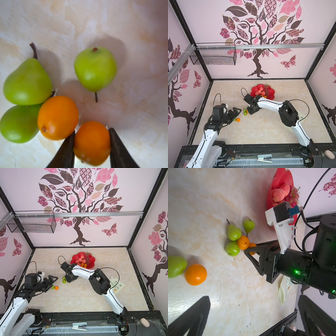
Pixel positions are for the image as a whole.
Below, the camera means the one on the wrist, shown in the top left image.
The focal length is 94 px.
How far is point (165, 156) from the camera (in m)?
0.103
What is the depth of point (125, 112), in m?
0.095
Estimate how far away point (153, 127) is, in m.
0.096
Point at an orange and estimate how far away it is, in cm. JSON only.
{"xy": [92, 143], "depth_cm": 7.3}
